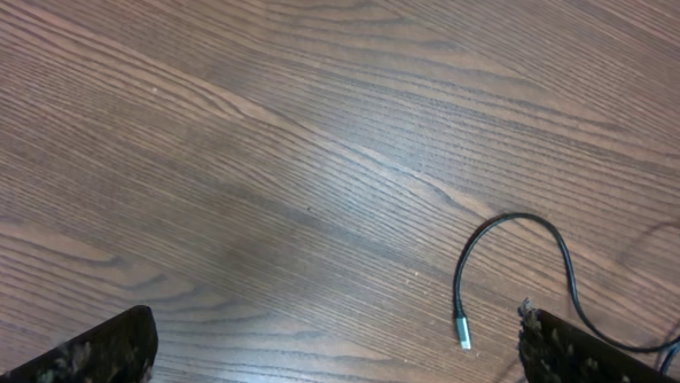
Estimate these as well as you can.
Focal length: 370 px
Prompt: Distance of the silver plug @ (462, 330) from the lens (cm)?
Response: 34 centimeters

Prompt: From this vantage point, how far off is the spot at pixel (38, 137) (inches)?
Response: 12 inches

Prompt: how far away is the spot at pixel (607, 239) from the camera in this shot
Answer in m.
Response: 0.36 meters

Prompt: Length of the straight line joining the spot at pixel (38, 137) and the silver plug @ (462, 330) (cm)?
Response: 40 centimeters

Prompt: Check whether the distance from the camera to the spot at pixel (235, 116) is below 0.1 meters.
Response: no

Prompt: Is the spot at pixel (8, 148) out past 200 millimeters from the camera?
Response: yes

